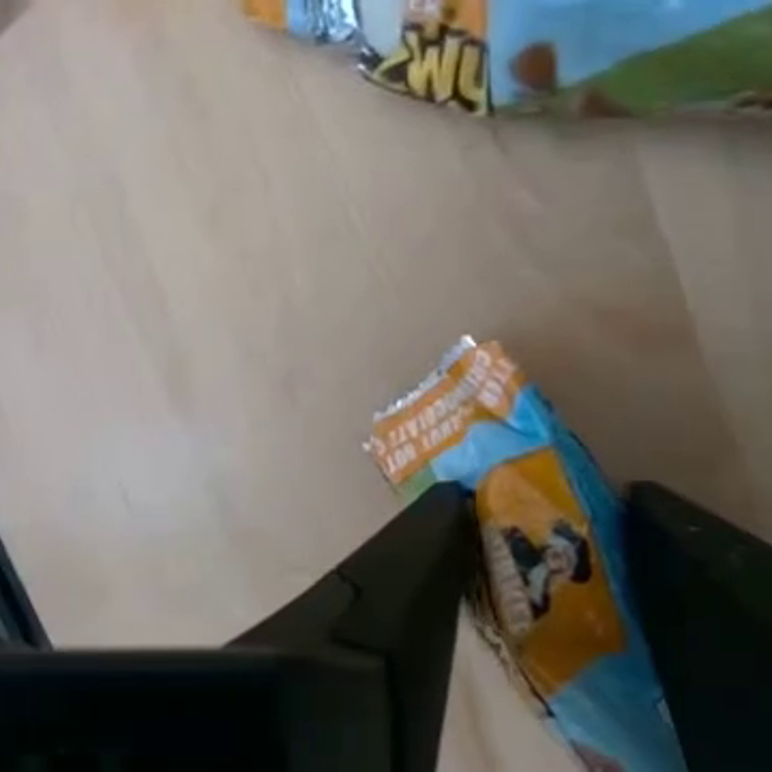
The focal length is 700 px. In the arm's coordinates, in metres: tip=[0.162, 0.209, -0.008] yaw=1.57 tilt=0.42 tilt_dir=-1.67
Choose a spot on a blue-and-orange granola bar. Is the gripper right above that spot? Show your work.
Blue-and-orange granola bar: at (528, 535)
Going straight down, the gripper lands at: (546, 508)
Gap right in the image ≈ 0.004 m
Gap up in the image ≈ 0.006 m (measured parallel to the ground, though from here the point appears below the landing spot)
Image right, in the arm's axes = (cos(yaw), sin(yaw)) = (cos(1.57), sin(1.57)) = (0.001, 1.000)
Image up, in the arm's axes = (-sin(yaw), cos(yaw)) = (-1.000, 0.001)
Move = gap right × image right + gap up × image up = 0.004 × (0.001, 1.000) + 0.006 × (-1.000, 0.001) = (-0.006, 0.004) m
New position = tip + move = (0.162, 0.209) + (-0.006, 0.004) = (0.156, 0.213) m
Distance to move = √((-0.006)² + 0.004²) = 0.007 m
Lined up (within 0.02 m)? 0.007 < 0.02, so yes
